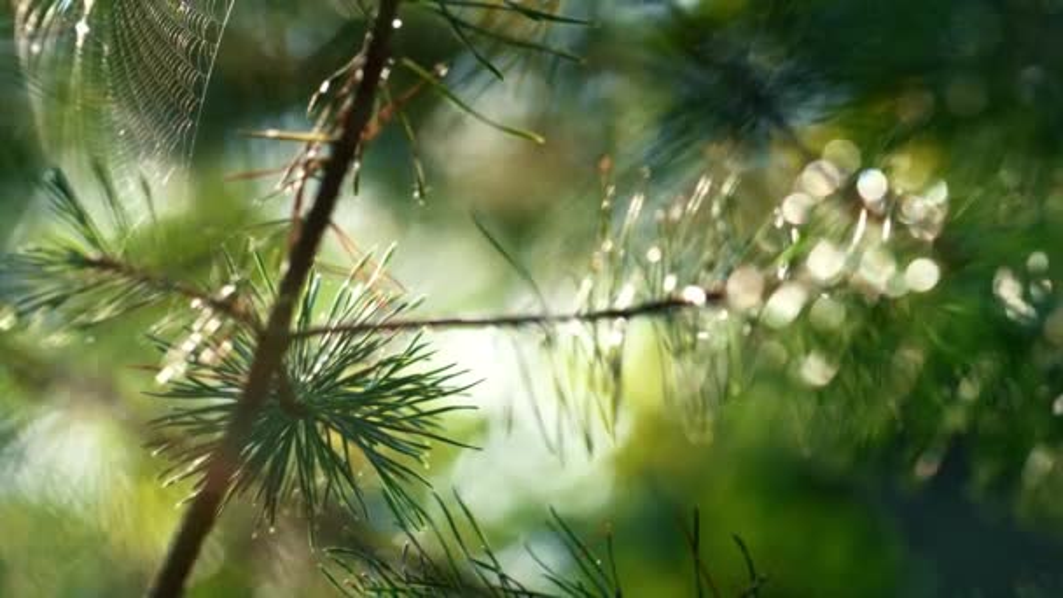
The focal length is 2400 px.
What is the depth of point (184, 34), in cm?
59.0
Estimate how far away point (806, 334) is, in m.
0.737
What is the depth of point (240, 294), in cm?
60.3
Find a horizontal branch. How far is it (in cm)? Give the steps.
Position in the image: (528, 319)
Opposite edges: (291, 336), (721, 298)
Size in pixels = sqrt((721 - 291)**2 + (336 - 298)**2) = 432 px
Actual size ~ 12.0 cm
Distance from the camera = focal length * actual size / size in pixels = 2400 * 12.0 / 432 = 66.7 cm
